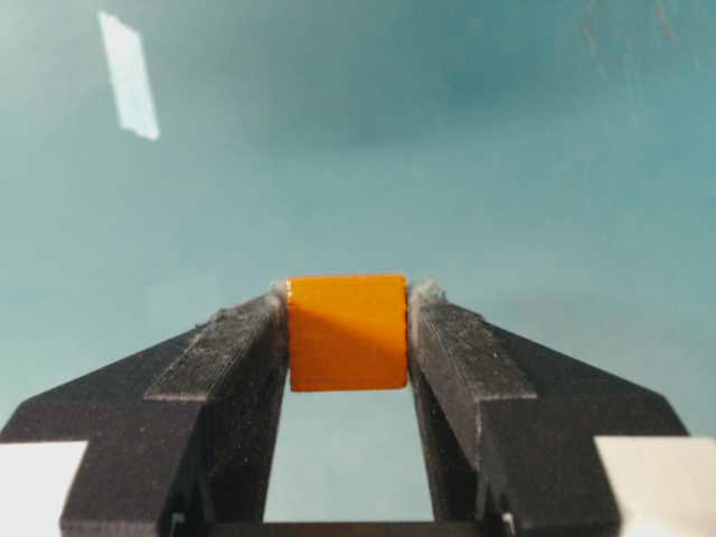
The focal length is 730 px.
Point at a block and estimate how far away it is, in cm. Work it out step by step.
Location: (346, 330)
Endpoints: (346, 275), (350, 391)
Apparent size = √((350 − 346)² + (391 − 275)²) = 116 px
Actual size ≈ 2.4 cm
Distance from the camera = focal length × actual size ÷ apparent size = 730 × 2.4 ÷ 116 = 15.1 cm
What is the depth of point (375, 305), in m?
0.153
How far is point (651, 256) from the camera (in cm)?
24.4
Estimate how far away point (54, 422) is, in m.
0.089
